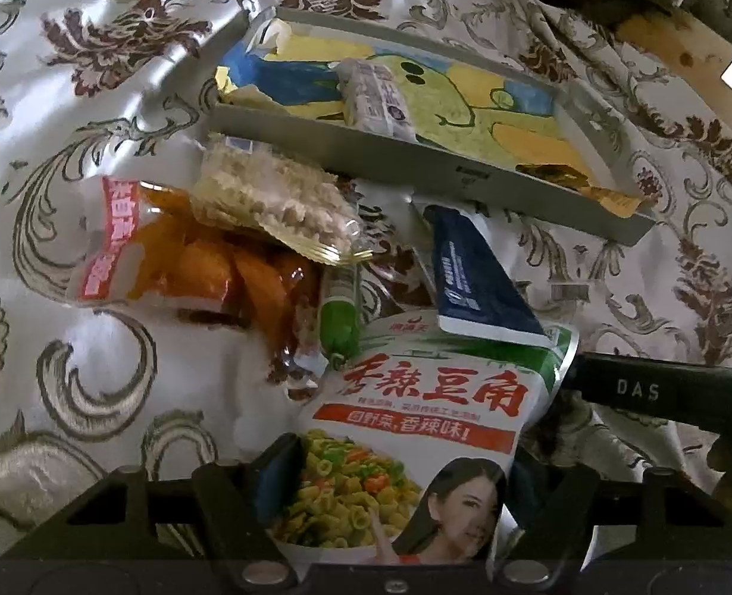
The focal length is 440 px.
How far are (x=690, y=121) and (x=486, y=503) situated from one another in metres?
0.642

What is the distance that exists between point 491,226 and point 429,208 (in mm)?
73

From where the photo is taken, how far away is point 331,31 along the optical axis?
41.6 cm

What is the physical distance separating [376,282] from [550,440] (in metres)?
0.130

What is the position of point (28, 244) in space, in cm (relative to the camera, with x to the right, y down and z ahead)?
(-15.6, -2.8, 16.1)

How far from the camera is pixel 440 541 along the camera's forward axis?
0.099 meters

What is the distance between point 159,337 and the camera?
0.163 metres

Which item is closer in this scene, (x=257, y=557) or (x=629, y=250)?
(x=257, y=557)

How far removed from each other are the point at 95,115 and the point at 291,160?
12.5 centimetres

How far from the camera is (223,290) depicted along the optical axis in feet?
0.596

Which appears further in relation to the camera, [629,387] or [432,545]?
[629,387]

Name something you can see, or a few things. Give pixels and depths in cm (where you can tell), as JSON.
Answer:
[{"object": "navy sachet", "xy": [475, 284]}, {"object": "spicy-bean packet", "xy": [421, 433], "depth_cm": 12.3}, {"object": "white packet", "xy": [377, 96], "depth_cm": 30.0}, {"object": "pale puffed-snack bag", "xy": [272, 200], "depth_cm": 18.3}, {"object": "orange-filled bag", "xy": [183, 259], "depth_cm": 17.8}, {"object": "floral damask cloth", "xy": [34, 123]}]

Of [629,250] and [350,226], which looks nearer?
[350,226]

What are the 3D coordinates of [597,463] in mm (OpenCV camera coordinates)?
(125, 89, 206)

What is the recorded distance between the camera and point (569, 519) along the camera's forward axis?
0.067 m

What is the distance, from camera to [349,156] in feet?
0.886

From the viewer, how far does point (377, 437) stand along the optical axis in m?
0.125

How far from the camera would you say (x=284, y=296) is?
191mm
